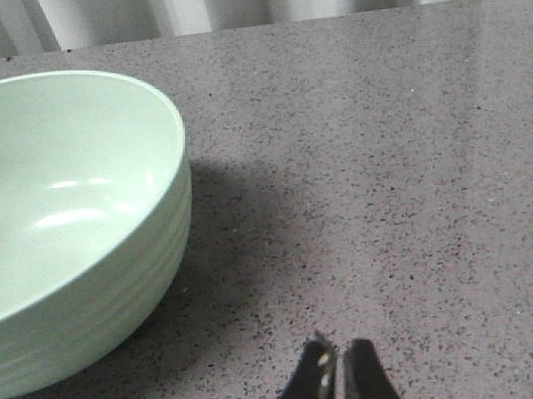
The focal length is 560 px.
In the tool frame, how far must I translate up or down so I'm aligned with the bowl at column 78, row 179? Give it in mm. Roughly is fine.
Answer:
26 down
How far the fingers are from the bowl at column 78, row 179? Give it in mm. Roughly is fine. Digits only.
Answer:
296
